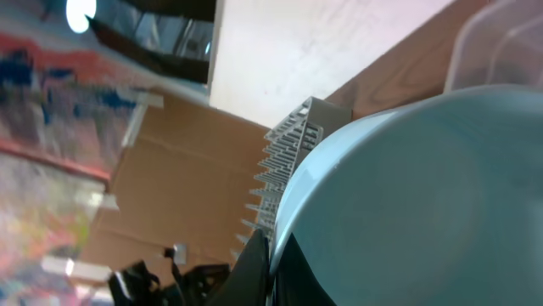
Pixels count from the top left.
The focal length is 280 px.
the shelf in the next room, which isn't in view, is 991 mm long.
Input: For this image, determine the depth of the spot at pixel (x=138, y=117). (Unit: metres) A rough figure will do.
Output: 1.12
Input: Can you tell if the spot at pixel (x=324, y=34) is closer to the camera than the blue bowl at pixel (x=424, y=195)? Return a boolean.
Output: false
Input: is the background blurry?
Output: yes, the background is blurry.
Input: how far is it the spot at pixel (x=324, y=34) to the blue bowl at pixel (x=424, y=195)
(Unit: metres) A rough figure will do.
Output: 0.53
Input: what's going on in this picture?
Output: it's a tilted close-up of a smooth, curved object at the gripper's dark tips, with a blurry room behind it.
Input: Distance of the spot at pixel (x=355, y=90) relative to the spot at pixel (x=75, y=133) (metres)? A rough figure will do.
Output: 1.05
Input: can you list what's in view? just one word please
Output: bowl
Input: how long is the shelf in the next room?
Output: 991 mm
